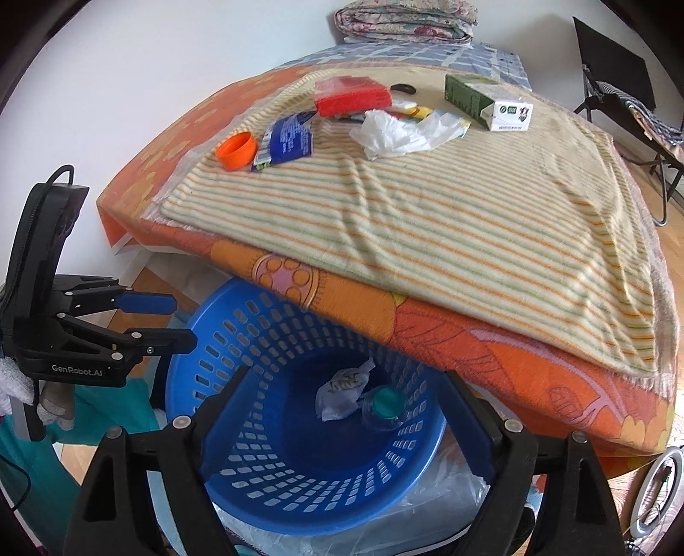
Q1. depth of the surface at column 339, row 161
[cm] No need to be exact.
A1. 21 centimeters

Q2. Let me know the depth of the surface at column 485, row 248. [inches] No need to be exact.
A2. 6 inches

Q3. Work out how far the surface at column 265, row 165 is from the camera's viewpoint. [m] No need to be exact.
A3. 0.24 meters

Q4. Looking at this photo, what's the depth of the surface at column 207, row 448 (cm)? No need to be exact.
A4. 6 centimeters

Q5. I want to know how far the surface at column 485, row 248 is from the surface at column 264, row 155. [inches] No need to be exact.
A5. 9 inches

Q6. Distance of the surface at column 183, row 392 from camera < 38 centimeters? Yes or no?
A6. yes

